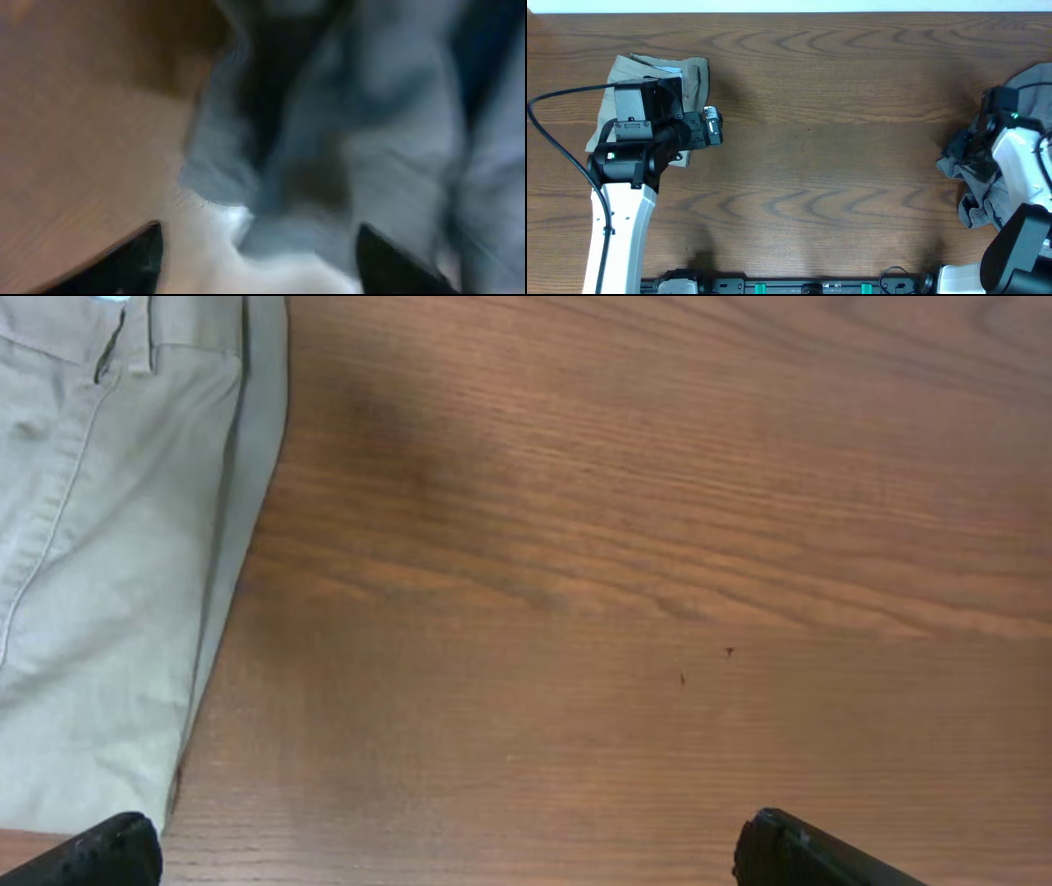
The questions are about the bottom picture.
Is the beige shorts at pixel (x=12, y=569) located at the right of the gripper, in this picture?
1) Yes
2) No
2) No
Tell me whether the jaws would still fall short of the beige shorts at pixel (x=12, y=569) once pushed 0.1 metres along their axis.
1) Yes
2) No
1) Yes
